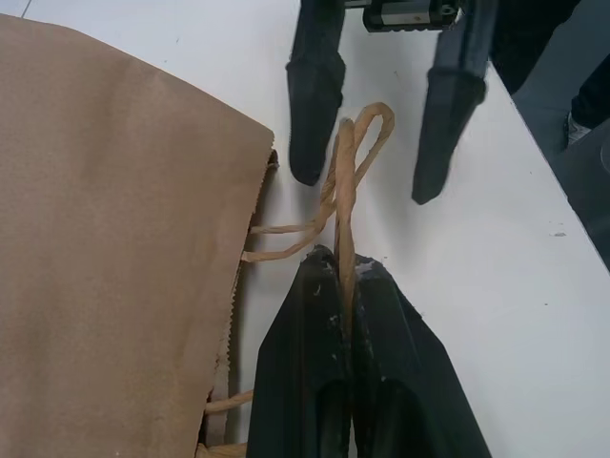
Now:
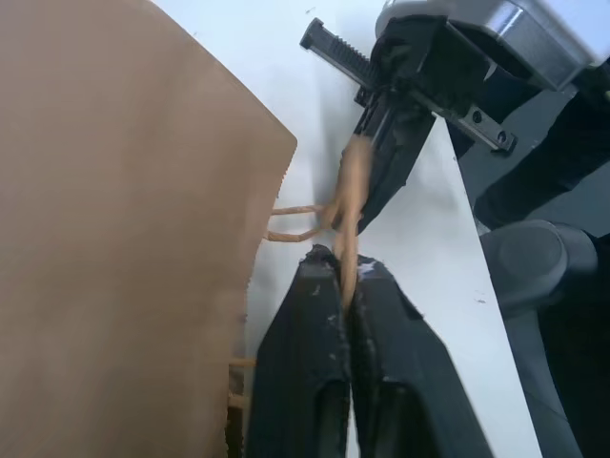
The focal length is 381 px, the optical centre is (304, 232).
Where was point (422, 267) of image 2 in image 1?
[471, 212]
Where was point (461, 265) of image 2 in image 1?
[523, 196]
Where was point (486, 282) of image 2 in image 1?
[562, 209]
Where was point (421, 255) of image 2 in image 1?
[467, 197]
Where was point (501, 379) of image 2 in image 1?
[608, 329]
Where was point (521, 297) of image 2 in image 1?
out of view
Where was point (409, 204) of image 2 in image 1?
hidden
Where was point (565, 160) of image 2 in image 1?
out of view
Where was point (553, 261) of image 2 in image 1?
out of view
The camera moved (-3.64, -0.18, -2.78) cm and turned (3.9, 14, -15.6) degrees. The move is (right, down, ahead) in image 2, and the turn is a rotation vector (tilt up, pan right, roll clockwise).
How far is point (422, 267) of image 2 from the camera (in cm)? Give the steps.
In image 1: (471, 212)
Lens distortion: small
Without the rotation = (471, 212) rotated by (-3.9, -14, 15.6) degrees = (366, 269)
Disparity in x = 366 - 422 = -56 px
Pixels from centre = 366 - 304 = 62 px
Depth = (focal length * move right - pixels from centre * move ahead) / disparity = (381 * (-3.64) - 62 * (-2.78)) / (-56) = (-1386.84 - (-172.36)) / (-56) = -1214.48 / (-56) = 21.7 cm
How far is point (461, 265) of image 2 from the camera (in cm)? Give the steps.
In image 1: (523, 196)
Lens distortion: small
Without the rotation = (523, 196) rotated by (-3.9, -14, 15.6) degrees = (412, 266)
Disparity in x = 412 - 461 = -49 px
Pixels from centre = 412 - 304 = 108 px
Depth = (focal length * move right - pixels from centre * move ahead) / disparity = (381 * (-3.64) - 108 * (-2.78)) / (-49) = (-1386.84 - (-300.24)) / (-49) = -1086.6 / (-49) = 22.2 cm
